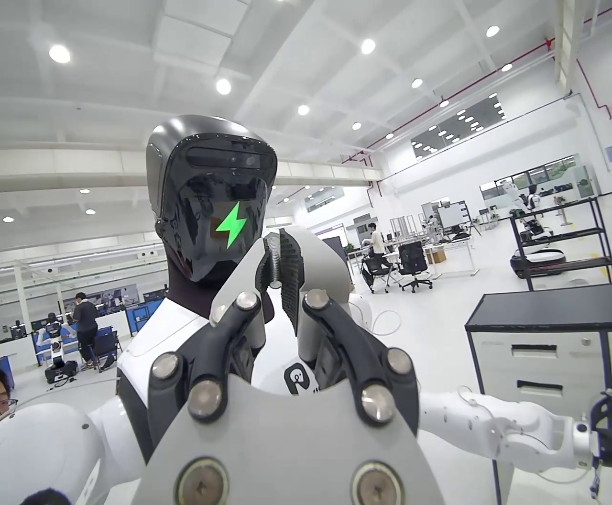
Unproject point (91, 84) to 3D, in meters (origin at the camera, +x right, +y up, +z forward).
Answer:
(-2.984, 2.377, 3.216)

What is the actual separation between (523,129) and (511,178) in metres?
1.236

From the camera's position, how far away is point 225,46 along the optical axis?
3.280m

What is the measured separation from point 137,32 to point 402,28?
4.040 metres

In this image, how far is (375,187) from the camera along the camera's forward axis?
7946 millimetres

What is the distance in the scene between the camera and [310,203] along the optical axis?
23.824 ft

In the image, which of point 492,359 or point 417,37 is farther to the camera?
point 417,37

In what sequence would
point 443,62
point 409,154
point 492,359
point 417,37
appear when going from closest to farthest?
point 492,359 → point 417,37 → point 443,62 → point 409,154

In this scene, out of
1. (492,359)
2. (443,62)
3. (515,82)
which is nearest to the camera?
(492,359)

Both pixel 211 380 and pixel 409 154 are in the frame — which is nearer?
pixel 211 380

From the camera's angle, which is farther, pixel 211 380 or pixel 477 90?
pixel 477 90

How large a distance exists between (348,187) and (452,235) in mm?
3444

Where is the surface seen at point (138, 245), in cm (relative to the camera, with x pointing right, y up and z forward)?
(-405.0, -5.5, 601.9)

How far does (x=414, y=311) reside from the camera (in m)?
3.644

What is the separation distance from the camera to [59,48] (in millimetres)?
2610

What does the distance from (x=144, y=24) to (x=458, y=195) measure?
7.885m

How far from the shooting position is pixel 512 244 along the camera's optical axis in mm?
4412

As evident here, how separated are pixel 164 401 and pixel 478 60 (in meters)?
7.301

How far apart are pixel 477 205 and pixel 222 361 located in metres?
8.080

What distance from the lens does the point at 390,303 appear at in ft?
14.126

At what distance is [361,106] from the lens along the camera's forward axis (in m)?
5.301

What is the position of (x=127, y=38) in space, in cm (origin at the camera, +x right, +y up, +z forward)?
(-215.6, 269.9, 280.3)

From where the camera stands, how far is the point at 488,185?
5.902m
